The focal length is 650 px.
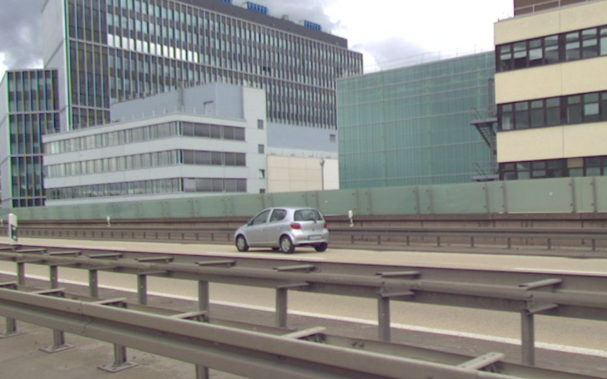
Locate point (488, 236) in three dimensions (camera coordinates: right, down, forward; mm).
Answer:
(5672, 1408, 19296)

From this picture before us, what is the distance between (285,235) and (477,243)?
6.29 m

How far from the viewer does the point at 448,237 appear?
2187 centimetres

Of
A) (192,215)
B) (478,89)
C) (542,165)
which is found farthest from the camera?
(478,89)

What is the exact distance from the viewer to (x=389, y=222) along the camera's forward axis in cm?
2383

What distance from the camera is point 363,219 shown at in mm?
24643

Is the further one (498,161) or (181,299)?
(498,161)

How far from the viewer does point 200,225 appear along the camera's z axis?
33.5 meters

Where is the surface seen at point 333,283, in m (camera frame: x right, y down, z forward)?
(0.30, 0.88, 6.22)

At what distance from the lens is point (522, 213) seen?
19.6 metres

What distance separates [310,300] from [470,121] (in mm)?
50316

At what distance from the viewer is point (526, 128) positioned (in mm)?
44755

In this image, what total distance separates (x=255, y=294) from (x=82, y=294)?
244cm

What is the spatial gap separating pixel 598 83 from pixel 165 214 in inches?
1127

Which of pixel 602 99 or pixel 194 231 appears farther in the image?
pixel 602 99

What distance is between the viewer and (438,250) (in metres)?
19.9

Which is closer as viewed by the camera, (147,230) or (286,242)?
(286,242)

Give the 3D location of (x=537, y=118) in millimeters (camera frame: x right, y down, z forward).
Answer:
(18204, -5403, 48900)

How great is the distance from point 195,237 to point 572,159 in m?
26.1

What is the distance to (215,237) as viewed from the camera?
32489mm

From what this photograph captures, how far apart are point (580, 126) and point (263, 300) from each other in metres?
38.6

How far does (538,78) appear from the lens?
145 ft

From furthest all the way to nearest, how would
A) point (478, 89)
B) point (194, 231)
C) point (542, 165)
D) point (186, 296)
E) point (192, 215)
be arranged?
point (478, 89)
point (542, 165)
point (192, 215)
point (194, 231)
point (186, 296)
